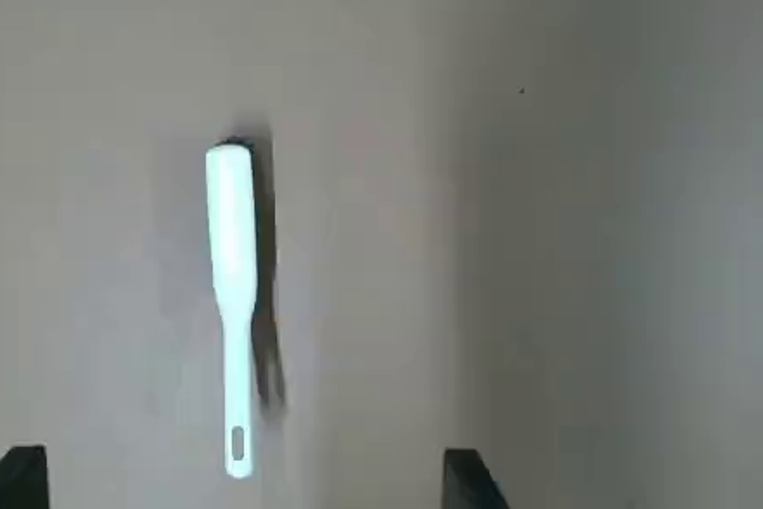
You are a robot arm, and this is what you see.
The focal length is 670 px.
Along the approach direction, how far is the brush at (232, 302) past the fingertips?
Looks like 40.7 centimetres.
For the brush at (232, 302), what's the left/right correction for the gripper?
Around 4.3 centimetres to the left.
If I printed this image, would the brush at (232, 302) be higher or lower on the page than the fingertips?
In the image, the brush at (232, 302) appears higher than the fingertips.
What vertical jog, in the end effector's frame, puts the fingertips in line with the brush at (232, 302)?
Move the gripper 5.2 centimetres down.
